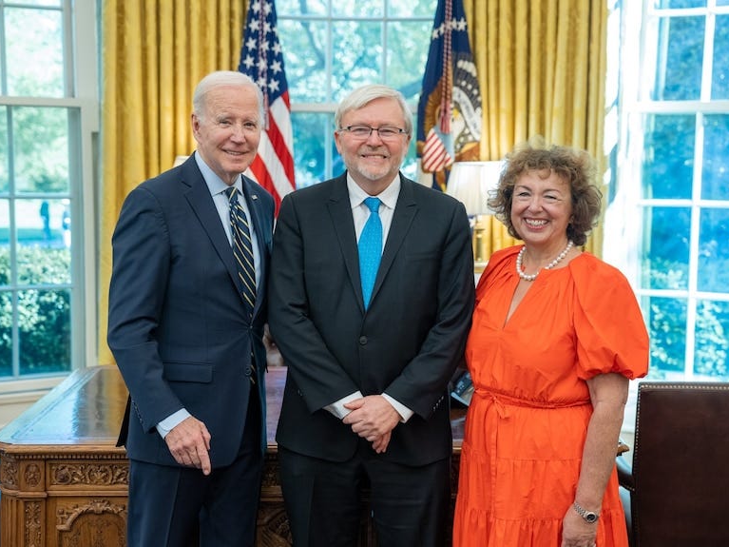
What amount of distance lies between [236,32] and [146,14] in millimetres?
488

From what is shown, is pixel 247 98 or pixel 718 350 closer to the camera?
pixel 247 98

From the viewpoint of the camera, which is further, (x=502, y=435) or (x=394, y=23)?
(x=394, y=23)

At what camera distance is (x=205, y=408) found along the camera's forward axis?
1.82 metres

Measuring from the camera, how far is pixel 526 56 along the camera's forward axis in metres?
4.40

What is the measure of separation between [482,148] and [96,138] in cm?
221

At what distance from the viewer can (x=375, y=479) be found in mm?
1868

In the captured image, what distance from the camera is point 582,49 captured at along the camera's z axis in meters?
4.29

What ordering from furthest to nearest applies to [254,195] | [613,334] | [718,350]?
[718,350] > [254,195] > [613,334]

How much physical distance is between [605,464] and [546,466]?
0.13 m

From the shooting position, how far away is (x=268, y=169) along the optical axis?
442cm

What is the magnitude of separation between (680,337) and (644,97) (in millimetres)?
1401

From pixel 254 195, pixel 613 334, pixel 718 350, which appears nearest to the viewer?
pixel 613 334

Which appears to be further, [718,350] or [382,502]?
[718,350]

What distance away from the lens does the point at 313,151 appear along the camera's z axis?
15.7 ft

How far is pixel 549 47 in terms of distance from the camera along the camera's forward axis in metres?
4.34

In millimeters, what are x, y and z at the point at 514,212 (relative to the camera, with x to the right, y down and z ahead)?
(372, -151, 1888)

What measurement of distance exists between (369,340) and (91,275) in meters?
2.91

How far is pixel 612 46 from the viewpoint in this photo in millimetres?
4328

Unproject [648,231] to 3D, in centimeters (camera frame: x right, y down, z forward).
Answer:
(166, -24, 445)

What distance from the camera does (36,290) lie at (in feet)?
14.2

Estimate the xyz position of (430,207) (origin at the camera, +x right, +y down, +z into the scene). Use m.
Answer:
(0.17, -0.17, 1.94)

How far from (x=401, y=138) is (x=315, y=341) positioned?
55 cm
